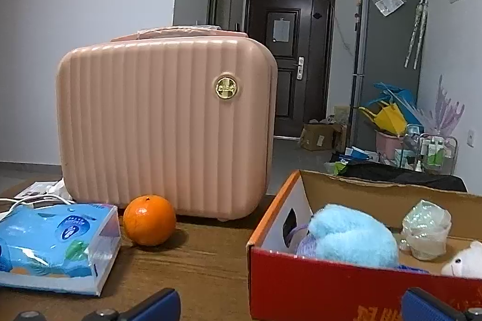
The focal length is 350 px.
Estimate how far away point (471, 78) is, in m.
1.669
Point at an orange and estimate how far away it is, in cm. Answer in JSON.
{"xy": [150, 220], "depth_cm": 36.1}
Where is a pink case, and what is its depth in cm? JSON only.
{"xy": [164, 136], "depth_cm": 39.8}
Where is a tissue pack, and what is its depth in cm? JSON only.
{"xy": [50, 250], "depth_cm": 25.9}
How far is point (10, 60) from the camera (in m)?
2.345
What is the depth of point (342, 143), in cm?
394.3
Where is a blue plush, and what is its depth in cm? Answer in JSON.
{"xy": [353, 236], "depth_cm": 28.6}
